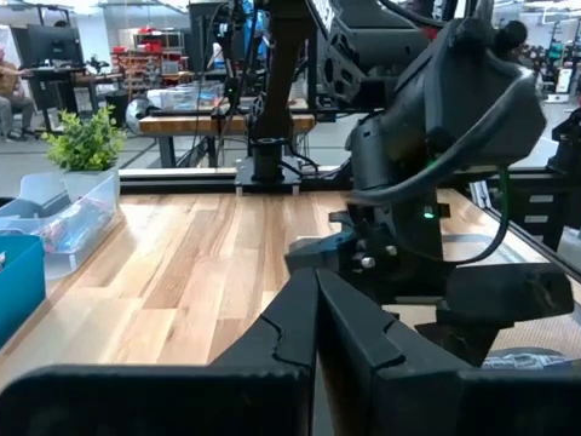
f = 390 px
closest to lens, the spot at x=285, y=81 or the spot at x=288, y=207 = spot at x=285, y=81
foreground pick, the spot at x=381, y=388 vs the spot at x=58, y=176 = spot at x=381, y=388
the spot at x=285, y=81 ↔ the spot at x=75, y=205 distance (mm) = 344
